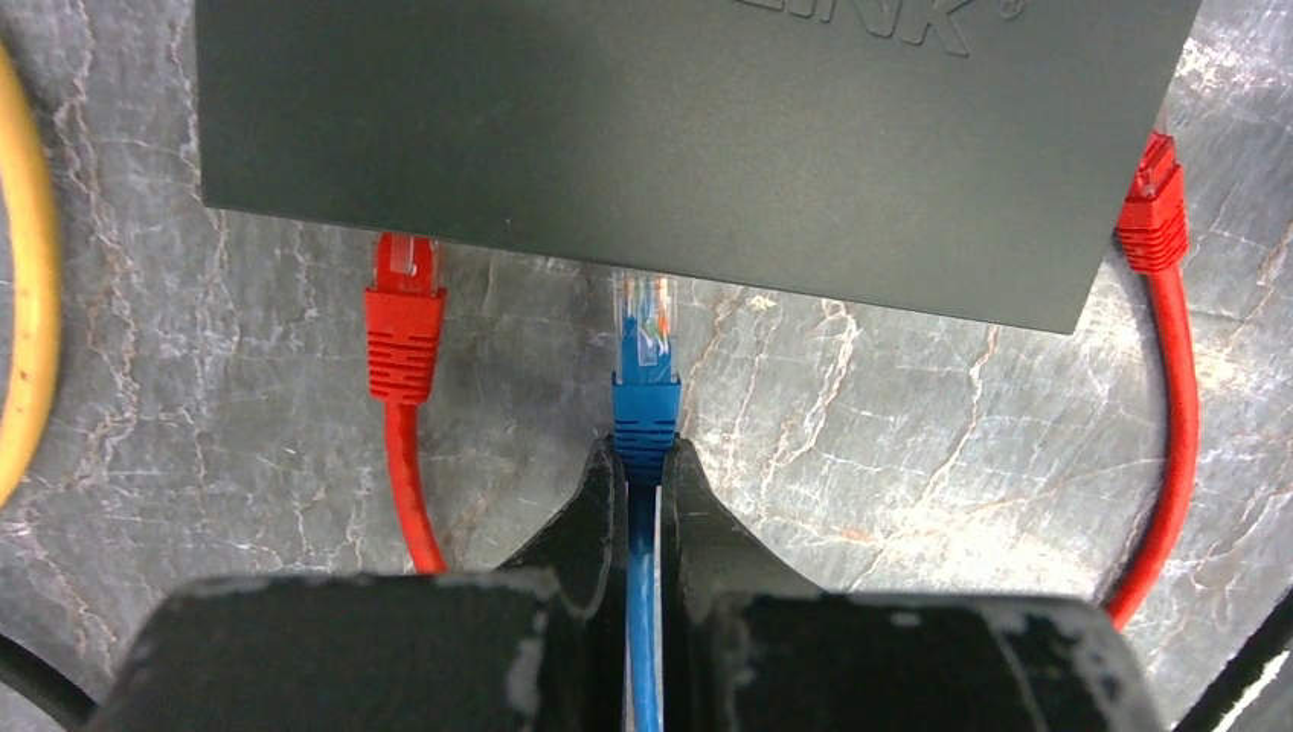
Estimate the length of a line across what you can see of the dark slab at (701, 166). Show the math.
True size ≈ 15.9 cm
Endpoints: (202, 166), (1133, 166)
Apparent size = 1133 - 202 = 931 px
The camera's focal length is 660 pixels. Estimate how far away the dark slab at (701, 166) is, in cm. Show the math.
Depth = focal length * true size / apparent size = 660 * 15.9 / 931 = 11.3 cm
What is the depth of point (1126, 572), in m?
0.19
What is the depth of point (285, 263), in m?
0.13
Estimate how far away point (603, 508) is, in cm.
10.0
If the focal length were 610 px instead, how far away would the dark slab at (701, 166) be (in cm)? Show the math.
Depth = focal length * true size / apparent size = 610 * 15.9 / 931 = 10.4 cm
